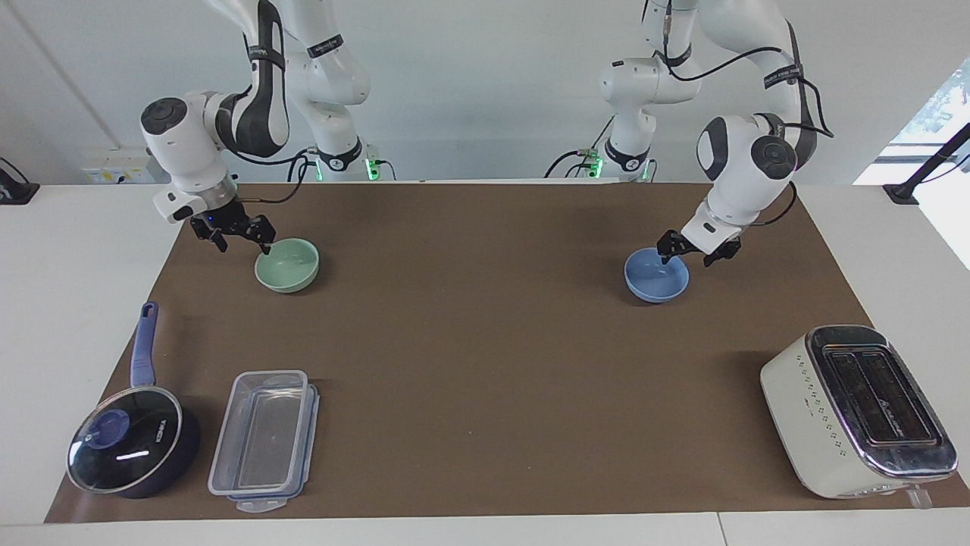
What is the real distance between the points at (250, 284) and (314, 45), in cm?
54.9
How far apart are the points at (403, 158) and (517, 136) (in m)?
0.483
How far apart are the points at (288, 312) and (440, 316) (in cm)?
33.0
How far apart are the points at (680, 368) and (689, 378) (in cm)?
2.6
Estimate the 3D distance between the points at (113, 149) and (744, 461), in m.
2.308
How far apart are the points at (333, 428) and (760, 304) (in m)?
0.945
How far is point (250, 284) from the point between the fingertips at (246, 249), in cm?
9.4
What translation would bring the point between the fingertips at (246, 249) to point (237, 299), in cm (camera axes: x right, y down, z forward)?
-3.9, 10.8, 3.6
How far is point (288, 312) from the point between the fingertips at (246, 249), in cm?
15.7
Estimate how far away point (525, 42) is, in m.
1.575
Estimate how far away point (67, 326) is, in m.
0.973
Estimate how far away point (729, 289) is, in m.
1.062
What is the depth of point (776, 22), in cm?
75.2
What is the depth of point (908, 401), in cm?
74.1
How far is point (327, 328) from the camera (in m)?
0.990
